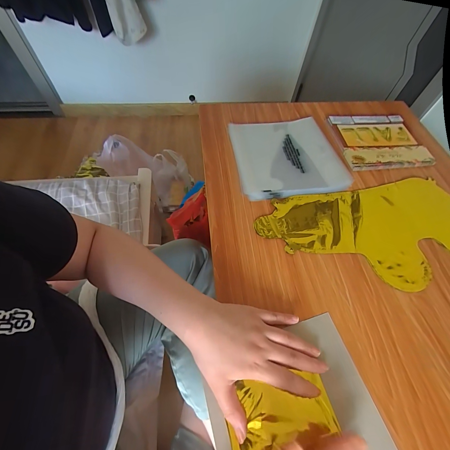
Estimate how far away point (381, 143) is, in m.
0.507
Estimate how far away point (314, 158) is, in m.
0.460
